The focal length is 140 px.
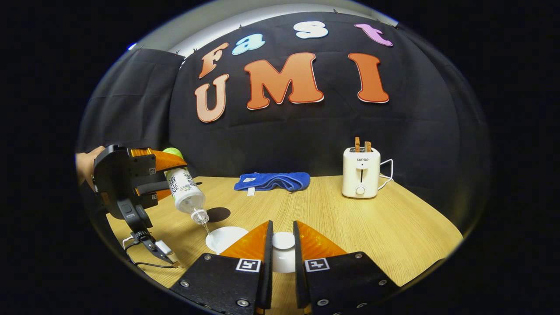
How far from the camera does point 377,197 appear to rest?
0.368 meters

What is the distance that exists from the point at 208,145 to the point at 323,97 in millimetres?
697

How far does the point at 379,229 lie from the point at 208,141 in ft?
2.967

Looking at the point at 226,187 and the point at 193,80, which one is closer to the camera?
the point at 226,187

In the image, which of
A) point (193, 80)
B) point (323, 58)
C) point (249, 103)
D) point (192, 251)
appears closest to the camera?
point (192, 251)

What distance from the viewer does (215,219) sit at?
0.351 m

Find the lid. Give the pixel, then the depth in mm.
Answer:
[283,240], 108 mm

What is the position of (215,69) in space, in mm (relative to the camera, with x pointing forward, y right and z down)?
(634, -428, -672)

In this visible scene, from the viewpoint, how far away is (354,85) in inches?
17.67

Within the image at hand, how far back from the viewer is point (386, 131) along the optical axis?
1.528 ft

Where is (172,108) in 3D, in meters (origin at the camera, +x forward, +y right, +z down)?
(0.773, -0.865, -0.472)

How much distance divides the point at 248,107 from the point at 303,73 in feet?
1.067

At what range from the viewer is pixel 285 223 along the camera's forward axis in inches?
12.74

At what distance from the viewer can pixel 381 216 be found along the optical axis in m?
0.262

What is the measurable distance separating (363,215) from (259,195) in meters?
0.379

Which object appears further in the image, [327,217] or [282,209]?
[282,209]

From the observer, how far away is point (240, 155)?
72.4 cm

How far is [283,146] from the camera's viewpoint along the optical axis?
648 mm
